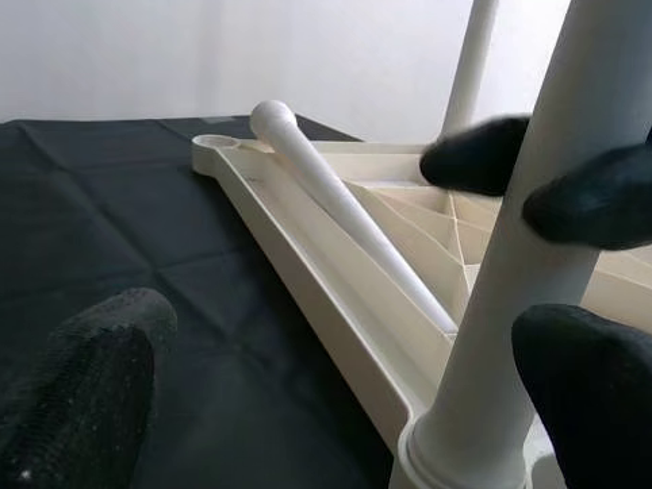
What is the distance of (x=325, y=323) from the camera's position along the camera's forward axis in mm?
311

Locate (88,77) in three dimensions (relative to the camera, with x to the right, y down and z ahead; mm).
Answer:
(-269, -189, 614)

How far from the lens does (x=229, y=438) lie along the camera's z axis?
24.0 centimetres

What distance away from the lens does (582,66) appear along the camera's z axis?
13.8 cm

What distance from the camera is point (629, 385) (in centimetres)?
7.3

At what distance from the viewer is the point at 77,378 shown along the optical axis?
66 millimetres

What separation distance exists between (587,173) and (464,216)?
338 millimetres

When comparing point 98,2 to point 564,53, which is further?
point 98,2

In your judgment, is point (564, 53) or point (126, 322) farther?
point (564, 53)

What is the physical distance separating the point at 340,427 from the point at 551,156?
0.166 meters

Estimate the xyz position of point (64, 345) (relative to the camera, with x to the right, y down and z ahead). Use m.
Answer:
(-0.034, 0.013, 0.072)

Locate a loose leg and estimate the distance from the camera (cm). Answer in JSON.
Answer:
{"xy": [333, 200], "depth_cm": 40.9}

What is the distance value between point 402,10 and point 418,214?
0.536 m

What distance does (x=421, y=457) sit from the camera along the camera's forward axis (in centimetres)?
20.0

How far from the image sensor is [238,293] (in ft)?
1.128

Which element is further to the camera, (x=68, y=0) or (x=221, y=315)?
(x=68, y=0)

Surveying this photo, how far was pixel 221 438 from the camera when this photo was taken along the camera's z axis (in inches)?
9.43
